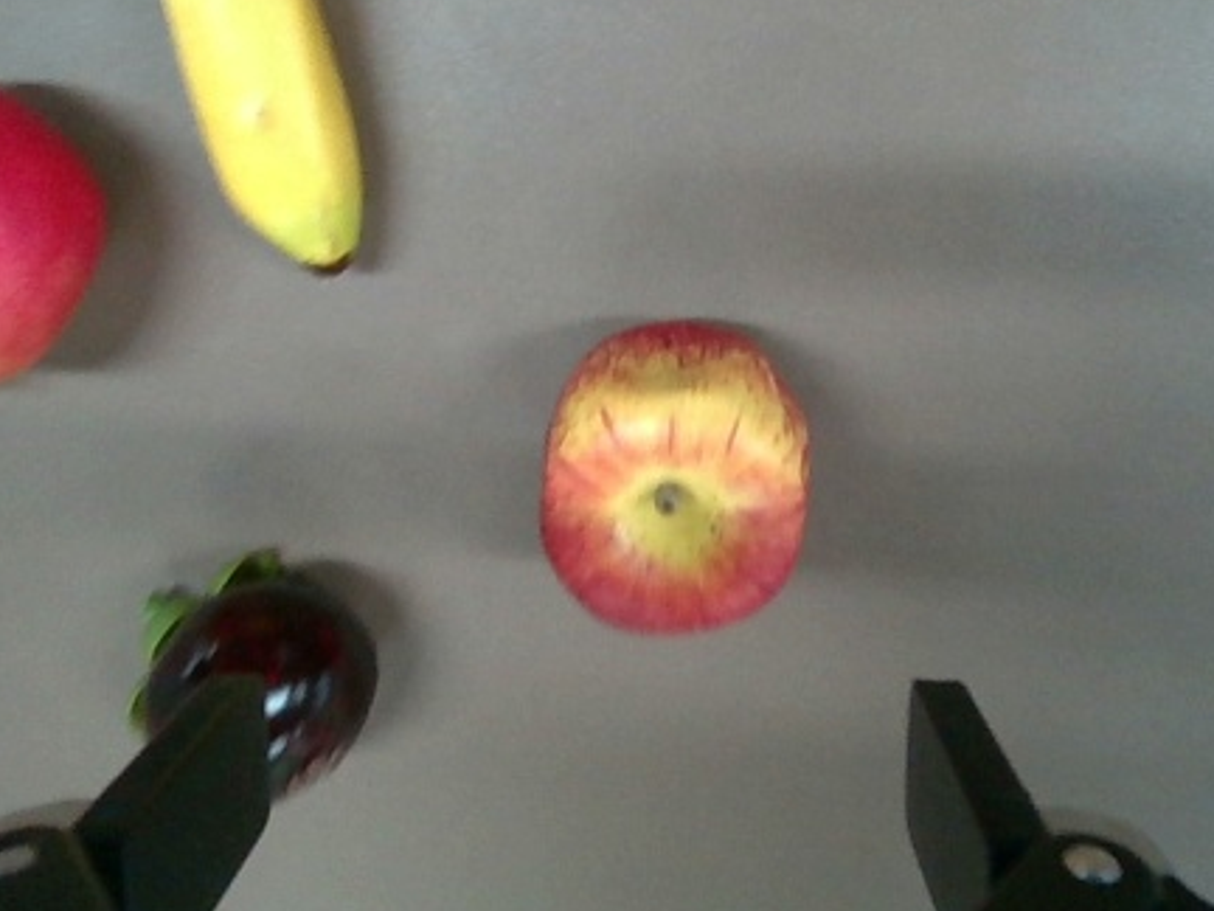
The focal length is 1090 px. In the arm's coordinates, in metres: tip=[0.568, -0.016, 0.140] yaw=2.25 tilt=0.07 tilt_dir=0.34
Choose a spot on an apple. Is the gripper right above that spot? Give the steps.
Apple: pixel (675, 490)
Spot straight below the gripper: (619, 540)
Gap right in the picture ≈ 0.013 m
Gap up in the picture ≈ 0.011 m
Picture right, in the arm's axes = (cos(yaw), sin(yaw)) = (cos(2.25), sin(2.25)) = (-0.628, 0.778)
Picture up, in the arm's axes = (-sin(yaw), cos(yaw)) = (-0.778, -0.628)
Move = gap right × picture right + gap up × picture up = 0.013 × (-0.628, 0.778) + 0.011 × (-0.778, -0.628) = (-0.017, 0.003) m
Goal = tip + move = (0.568, -0.016) + (-0.017, 0.003) = (0.551, -0.013) m
Distance to move = √((-0.017)² + 0.003²) = 0.017 m
Lined up (within 0.02 m)? 0.017 < 0.02, so yes
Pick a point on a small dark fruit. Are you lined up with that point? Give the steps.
Small dark fruit: pixel (268, 622)
Spot straight below the gripper: (619, 540)
Gap right in the picture ≈ -0.096 m
Gap up in the picture ≈ -0.033 m
Picture right, in the arm's axes = (cos(yaw), sin(yaw)) = (cos(2.25), sin(2.25)) = (-0.628, 0.778)
Picture up, in the arm's axes = (-sin(yaw), cos(yaw)) = (-0.778, -0.628)
Move = gap right × picture right + gap up × picture up = -0.096 × (-0.628, 0.778) + (-0.033) × (-0.778, -0.628) = (0.086, -0.054) m
Goal = tip + move = (0.568, -0.016) + (0.086, -0.054) = (0.654, -0.070) m
Distance to move = √(0.086² + (-0.054)²) = 0.102 m
Lined up (within 0.02 m)? 0.102 ≥ 0.02, so no
